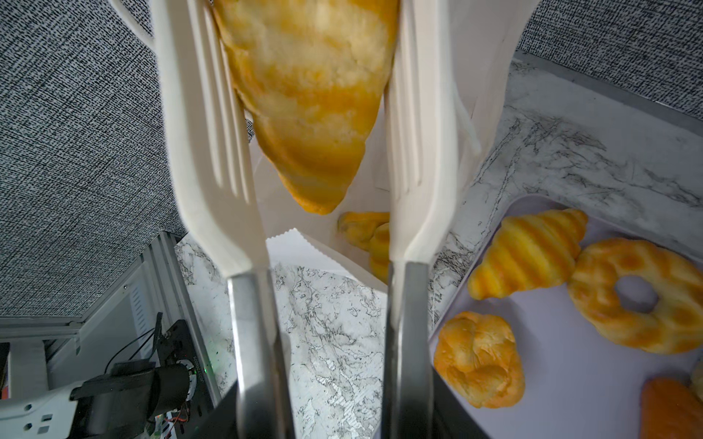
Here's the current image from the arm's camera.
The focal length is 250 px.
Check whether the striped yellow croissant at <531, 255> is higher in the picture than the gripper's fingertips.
yes
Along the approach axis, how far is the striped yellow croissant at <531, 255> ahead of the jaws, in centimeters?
roughly 15.5 centimeters
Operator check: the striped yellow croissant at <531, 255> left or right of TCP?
right
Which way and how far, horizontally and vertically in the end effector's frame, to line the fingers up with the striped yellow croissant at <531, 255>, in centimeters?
right by 21.0 centimeters / down by 7.3 centimeters
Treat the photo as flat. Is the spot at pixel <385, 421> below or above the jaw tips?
below
